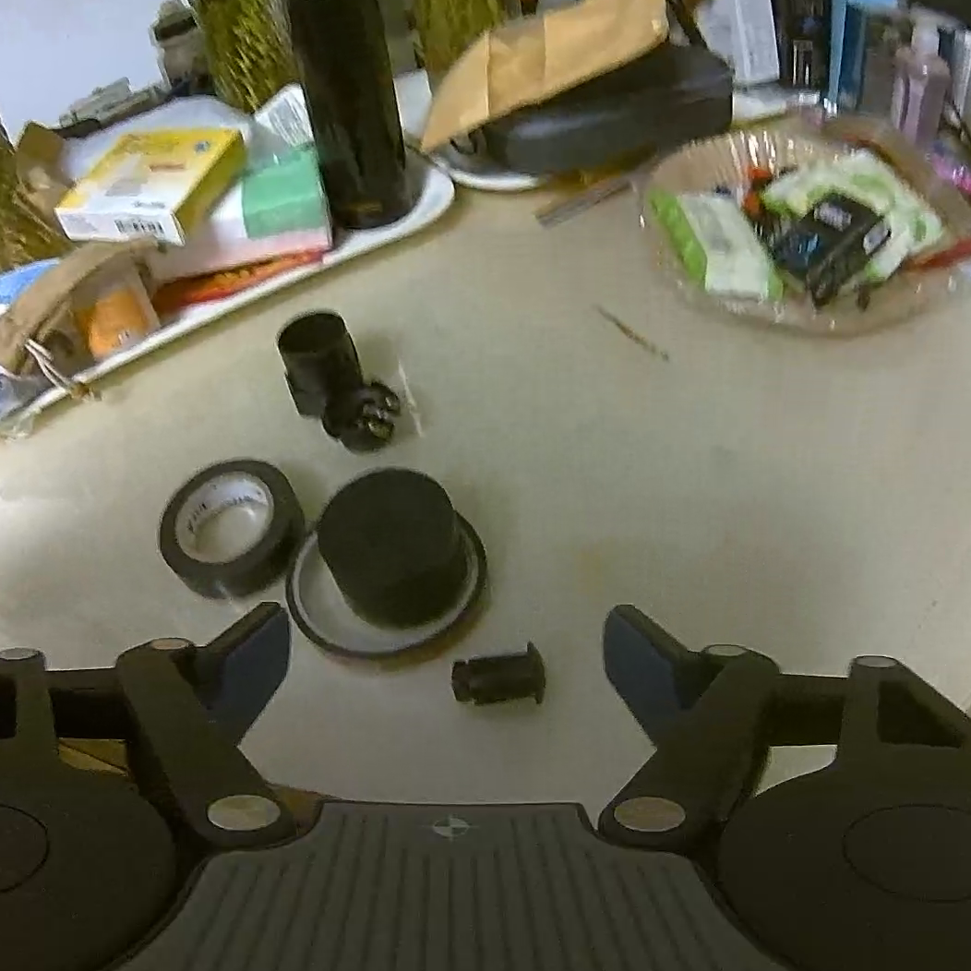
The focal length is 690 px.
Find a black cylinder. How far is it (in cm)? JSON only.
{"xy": [399, 562], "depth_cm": 26.5}
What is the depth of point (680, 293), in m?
0.406
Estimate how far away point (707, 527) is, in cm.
30.2
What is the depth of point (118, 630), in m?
0.307
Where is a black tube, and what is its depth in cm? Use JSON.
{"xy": [320, 359], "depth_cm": 34.9}
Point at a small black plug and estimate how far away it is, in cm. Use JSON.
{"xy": [497, 677], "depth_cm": 25.5}
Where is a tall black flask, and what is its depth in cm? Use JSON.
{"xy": [348, 77], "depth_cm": 40.9}
